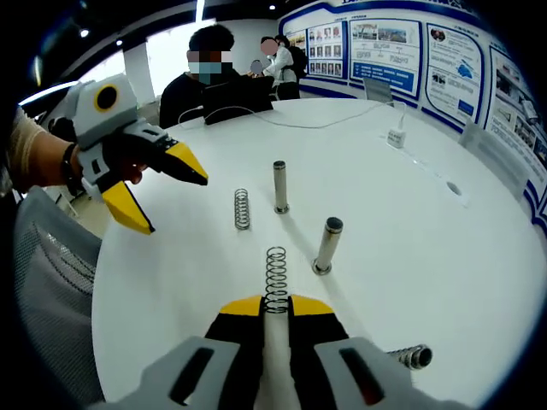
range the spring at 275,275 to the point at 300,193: 10.9cm.
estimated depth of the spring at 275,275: 14.4cm.
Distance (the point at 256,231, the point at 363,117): 53.5cm.
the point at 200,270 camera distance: 14.8cm.
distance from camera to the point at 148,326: 10.4cm.
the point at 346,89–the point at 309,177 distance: 290.7cm.
